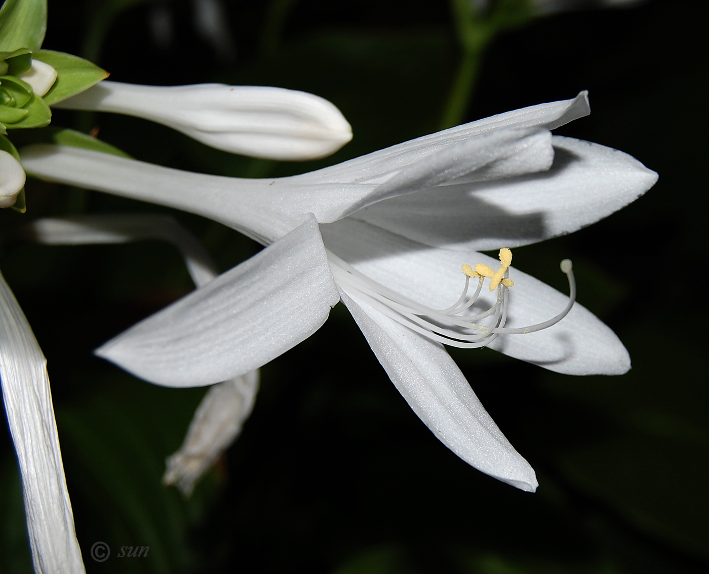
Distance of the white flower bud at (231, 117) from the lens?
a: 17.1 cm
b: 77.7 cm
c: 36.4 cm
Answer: a
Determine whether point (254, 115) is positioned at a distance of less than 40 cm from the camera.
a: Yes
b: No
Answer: a
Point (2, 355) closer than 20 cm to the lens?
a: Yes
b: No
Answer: a
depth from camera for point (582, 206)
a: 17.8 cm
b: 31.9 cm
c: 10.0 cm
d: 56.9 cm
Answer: a
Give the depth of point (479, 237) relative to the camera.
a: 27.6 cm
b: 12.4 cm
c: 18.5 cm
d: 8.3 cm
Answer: c
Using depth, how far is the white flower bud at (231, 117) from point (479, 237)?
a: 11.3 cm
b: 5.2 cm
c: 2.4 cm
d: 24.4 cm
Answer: b
